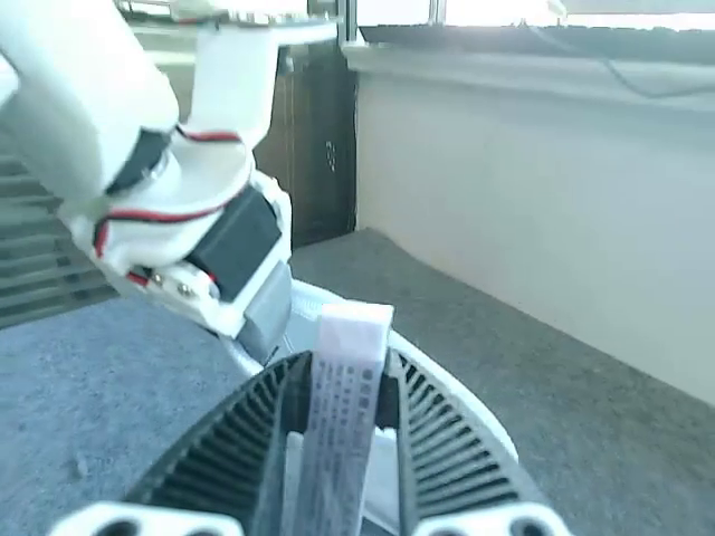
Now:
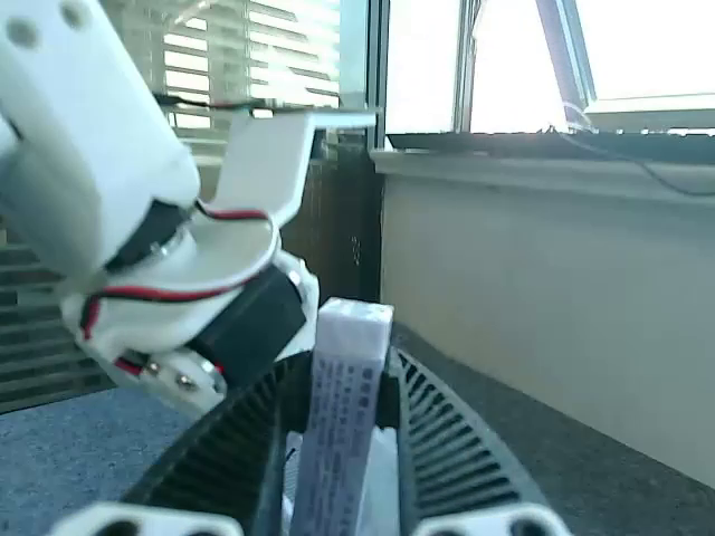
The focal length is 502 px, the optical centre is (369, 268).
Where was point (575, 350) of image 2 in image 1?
[541, 246]
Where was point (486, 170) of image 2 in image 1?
[458, 67]
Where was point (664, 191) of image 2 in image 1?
[628, 90]
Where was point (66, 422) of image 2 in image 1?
[63, 334]
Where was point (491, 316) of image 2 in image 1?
[463, 216]
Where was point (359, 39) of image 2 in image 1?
out of view
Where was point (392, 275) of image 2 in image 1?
[369, 178]
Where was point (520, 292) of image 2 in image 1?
[491, 192]
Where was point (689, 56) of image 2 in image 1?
out of view
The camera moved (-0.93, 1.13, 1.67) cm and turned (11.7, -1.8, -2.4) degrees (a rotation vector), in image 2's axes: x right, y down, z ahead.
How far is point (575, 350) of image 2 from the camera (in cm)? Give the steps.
Match in image 1: (541, 246)
Lens distortion: small
With the camera's turn undone = (541, 246) rotated by (-11.7, 1.8, 2.4) degrees = (560, 357)
Shift in x = 560 - 575 = -15 px
Pixels from centre = 560 - 369 = 191 px
Depth = (focal length * move right - pixels from centre * move ahead) / shift = (502 * (-0.93) - 191 * 1.67) / (-15) = (-466.86 - 318.97) / (-15) = -785.83 / (-15) = 52.4 cm
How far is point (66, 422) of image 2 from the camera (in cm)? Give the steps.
Match in image 1: (63, 334)
Lens distortion: small
With the camera's turn undone = (63, 334) rotated by (-11.7, 1.8, 2.4) degrees = (66, 427)
Shift in y = 427 - 422 = 5 px, too small to triangulate
Estimated depth ~ 51.9 cm
